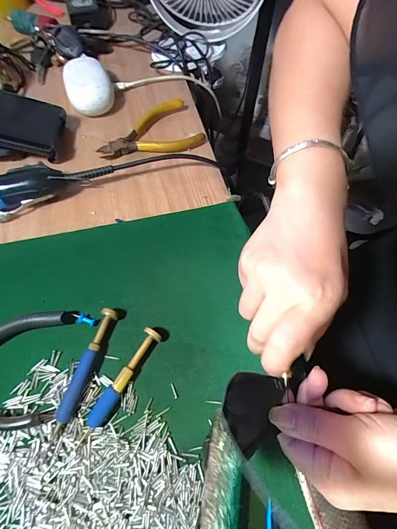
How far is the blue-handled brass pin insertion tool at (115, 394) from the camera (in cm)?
23.5
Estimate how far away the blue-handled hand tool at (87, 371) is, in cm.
24.1
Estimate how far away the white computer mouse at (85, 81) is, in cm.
41.0
